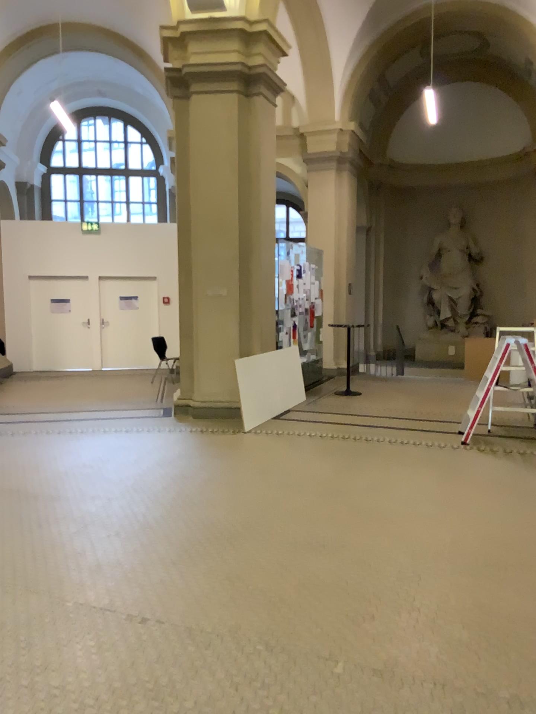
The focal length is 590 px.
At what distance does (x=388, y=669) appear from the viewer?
240cm

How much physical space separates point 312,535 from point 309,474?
1253 millimetres

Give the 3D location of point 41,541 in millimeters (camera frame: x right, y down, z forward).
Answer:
(-1402, 1149, 3639)

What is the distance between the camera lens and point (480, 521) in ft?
12.9

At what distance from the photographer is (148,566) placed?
10.8 feet

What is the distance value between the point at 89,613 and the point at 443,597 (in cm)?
174

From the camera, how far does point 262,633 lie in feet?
8.68

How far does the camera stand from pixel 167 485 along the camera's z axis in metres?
4.66

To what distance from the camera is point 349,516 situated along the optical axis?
4051mm

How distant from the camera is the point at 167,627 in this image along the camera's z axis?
2689 millimetres

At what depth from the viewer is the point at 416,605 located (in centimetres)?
288

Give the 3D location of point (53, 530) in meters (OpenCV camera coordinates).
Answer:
(-1.39, 1.13, 3.80)

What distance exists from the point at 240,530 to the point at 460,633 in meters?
1.57

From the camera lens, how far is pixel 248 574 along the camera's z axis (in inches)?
126

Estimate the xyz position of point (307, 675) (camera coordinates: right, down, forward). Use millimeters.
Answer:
(152, 1286, 2369)
